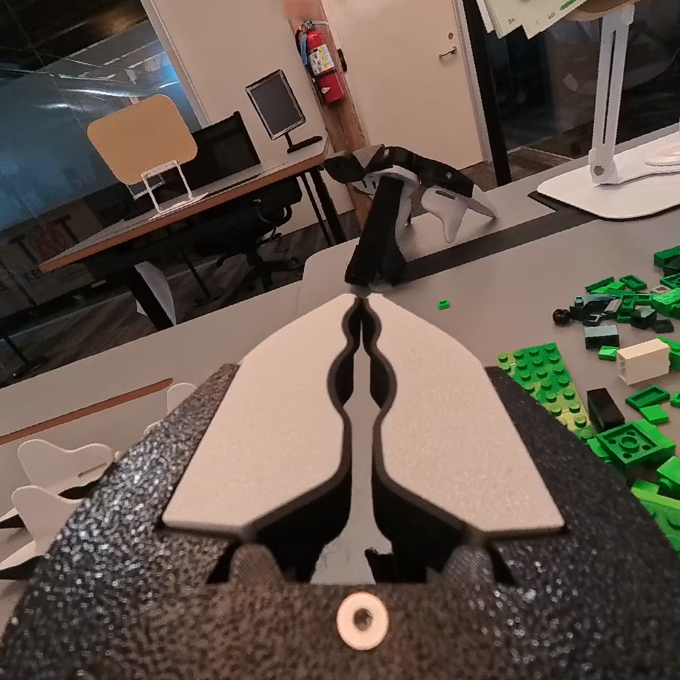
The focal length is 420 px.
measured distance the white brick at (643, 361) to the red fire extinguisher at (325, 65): 227.0 cm
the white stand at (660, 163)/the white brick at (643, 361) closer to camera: The white brick
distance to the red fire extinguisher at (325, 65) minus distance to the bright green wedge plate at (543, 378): 179.5 cm
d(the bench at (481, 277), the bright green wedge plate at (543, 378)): 15.0 cm
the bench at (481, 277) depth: 33.9 cm
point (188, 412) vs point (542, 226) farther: Point (542, 226)
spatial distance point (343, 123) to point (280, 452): 245.6 cm
